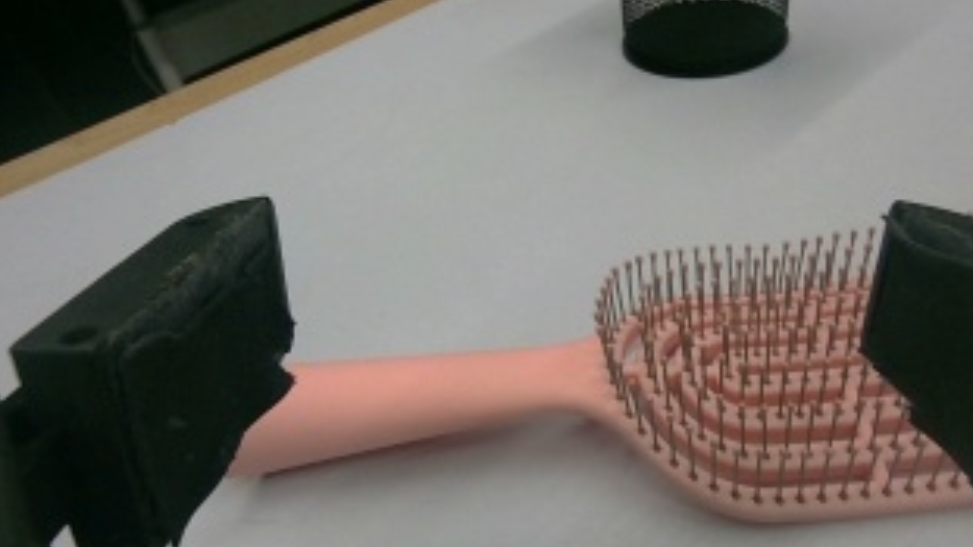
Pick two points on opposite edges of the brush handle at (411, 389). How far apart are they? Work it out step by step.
Real size ≈ 2.2 cm
Opposite edges: (405, 357), (421, 440)
Apparent size = √((421 - 405)² + (440 - 357)²) = 85 px
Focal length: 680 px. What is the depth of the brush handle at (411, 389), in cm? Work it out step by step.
Distance from the camera = focal length · real size / apparent size = 680 · 2.2 / 85 = 17.6 cm
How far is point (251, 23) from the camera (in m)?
1.620
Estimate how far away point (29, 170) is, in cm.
40.2
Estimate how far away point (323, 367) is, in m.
0.182
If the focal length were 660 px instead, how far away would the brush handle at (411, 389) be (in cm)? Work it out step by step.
Distance from the camera = focal length · real size / apparent size = 660 · 2.2 / 85 = 17.1 cm
